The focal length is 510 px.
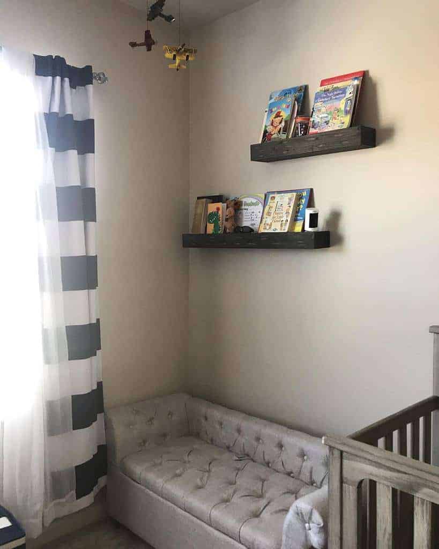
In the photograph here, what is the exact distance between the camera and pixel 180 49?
2.14 meters

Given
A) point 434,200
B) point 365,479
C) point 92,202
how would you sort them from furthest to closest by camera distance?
point 92,202, point 434,200, point 365,479

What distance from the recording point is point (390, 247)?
2254 mm

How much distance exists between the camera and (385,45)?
2230 mm

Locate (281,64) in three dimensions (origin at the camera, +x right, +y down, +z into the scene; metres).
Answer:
(0.32, -1.08, 2.65)

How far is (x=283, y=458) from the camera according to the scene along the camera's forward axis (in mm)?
2480

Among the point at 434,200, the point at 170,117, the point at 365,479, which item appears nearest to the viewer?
the point at 365,479

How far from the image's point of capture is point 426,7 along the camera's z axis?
210 centimetres

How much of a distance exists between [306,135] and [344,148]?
221 millimetres

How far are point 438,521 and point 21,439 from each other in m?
1.75

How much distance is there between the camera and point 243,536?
2025mm

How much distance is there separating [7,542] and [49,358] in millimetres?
776

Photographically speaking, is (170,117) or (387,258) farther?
(170,117)

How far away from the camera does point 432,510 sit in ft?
4.53

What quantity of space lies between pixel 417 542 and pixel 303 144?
5.48 feet

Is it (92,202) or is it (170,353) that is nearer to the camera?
(92,202)

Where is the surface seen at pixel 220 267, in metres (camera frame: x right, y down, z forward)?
(0.01, -0.04, 3.04)

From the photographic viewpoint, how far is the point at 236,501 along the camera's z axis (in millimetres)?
2215

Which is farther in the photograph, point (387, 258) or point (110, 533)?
point (110, 533)

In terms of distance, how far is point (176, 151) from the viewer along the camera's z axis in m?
3.11

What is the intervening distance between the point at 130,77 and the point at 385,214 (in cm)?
158

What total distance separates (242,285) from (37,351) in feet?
3.77

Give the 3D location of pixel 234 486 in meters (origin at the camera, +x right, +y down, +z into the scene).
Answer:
(0.07, 0.97, 2.34)
